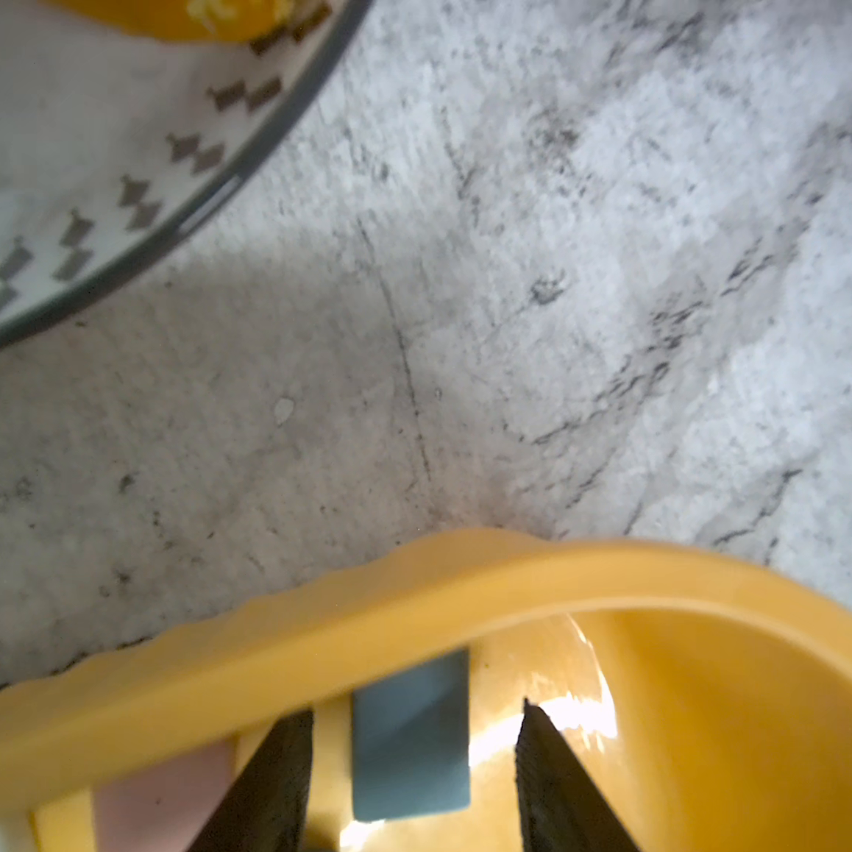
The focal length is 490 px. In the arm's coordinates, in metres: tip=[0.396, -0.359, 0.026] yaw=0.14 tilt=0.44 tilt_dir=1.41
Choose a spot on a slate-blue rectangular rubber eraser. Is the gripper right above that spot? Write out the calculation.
Slate-blue rectangular rubber eraser: pixel (412, 709)
Going straight down, the gripper lands at: (405, 728)
Error right in the picture ≈ 0.001 m
Error up in the picture ≈ 0.004 m
Picture right, in the arm's axes = (cos(yaw), sin(yaw)) = (cos(0.14), sin(0.14)) = (0.990, 0.140)
Picture up, in the arm's axes = (-sin(yaw), cos(yaw)) = (-0.140, 0.990)
Move = error right · picture right + error up · picture up = 0.001 · (0.990, 0.140) + 0.004 · (-0.140, 0.990) = (0.000, 0.004) m
Target = tip + move = (0.396, -0.359) + (0.000, 0.004) = (0.396, -0.355) m
Length of the move = √(0.000² + 0.004²) = 0.004 m
Lined up (within 0.02 m)? 0.004 < 0.02, so yes
